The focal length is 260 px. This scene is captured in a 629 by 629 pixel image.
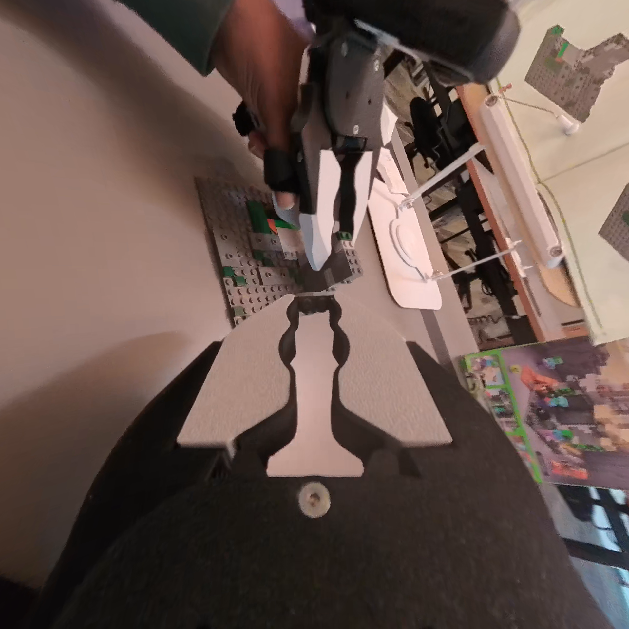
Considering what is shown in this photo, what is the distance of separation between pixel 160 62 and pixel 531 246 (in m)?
0.421

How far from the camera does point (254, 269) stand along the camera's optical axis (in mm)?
223

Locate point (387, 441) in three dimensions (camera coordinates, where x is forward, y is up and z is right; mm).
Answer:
(64, -31, 18)

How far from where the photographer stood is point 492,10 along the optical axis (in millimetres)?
112

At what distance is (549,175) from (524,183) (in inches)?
1.23

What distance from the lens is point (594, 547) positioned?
149.6 centimetres

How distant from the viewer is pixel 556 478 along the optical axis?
0.364m

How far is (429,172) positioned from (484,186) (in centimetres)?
195.2

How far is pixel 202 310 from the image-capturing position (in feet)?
0.619

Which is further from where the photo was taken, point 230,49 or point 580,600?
point 230,49

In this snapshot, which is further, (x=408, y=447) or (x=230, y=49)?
(x=230, y=49)

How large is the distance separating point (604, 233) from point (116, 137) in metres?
0.455

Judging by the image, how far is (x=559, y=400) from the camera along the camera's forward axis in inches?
14.57

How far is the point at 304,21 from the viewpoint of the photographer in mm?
417

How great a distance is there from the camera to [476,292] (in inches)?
119.69

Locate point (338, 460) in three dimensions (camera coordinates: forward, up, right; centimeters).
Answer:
(22.8, -12.7, 2.1)

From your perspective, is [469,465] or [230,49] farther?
[230,49]

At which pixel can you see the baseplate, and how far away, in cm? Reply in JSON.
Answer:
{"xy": [238, 258], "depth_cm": 21.6}
